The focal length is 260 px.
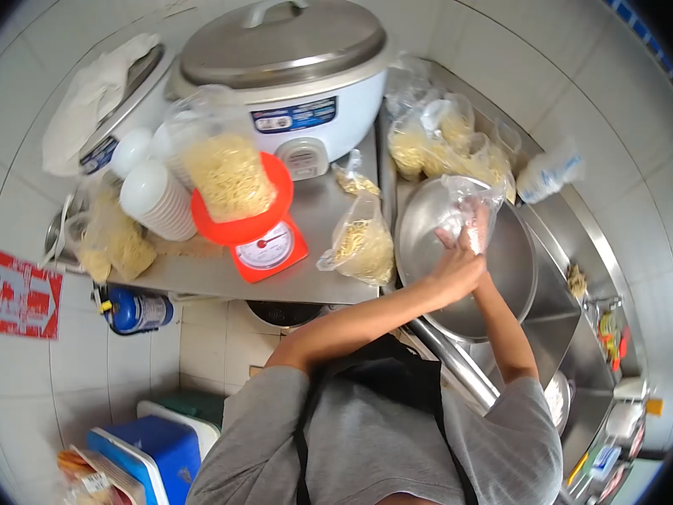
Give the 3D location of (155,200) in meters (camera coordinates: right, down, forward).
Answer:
(-0.296, -0.088, 0.343)

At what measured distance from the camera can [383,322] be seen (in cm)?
30.3

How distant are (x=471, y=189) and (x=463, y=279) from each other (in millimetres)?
178

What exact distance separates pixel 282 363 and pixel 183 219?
0.344 m

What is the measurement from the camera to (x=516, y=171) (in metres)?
0.555

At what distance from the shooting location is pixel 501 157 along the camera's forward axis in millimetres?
536

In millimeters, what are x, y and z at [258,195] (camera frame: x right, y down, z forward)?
(-107, -80, 340)

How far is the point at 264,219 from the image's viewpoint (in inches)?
14.41

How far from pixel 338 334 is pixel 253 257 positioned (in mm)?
245

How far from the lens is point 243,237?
35.4 cm

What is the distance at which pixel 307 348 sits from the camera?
28.2 centimetres

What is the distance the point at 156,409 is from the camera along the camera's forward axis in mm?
721

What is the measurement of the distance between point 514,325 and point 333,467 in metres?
0.345

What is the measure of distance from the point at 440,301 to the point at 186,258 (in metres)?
0.503

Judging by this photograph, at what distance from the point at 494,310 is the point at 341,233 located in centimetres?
27.7

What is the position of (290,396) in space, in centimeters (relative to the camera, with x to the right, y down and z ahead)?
(-4.5, 14.4, 22.8)

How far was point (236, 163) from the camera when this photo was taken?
292 mm

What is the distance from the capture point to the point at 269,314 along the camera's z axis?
1014 millimetres
